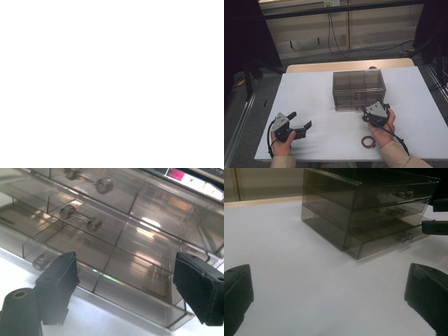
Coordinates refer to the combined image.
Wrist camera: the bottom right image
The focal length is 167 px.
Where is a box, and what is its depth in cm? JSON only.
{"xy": [368, 206], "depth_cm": 24.6}
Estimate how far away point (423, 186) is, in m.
0.295
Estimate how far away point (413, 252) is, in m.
0.292
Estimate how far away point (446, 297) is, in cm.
7.0
